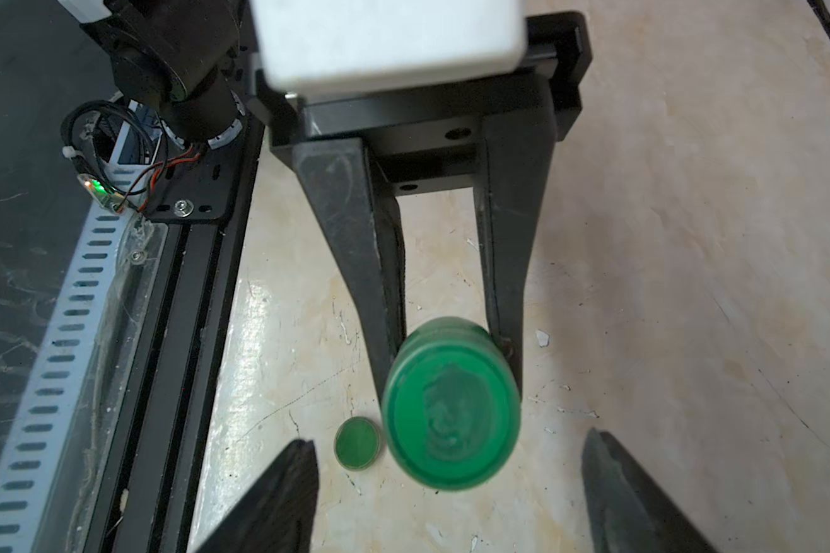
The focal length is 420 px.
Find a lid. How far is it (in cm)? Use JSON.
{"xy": [451, 416], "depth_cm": 9.7}
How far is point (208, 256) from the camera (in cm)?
36.6
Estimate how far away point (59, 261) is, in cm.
35.1
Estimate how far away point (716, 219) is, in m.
0.430
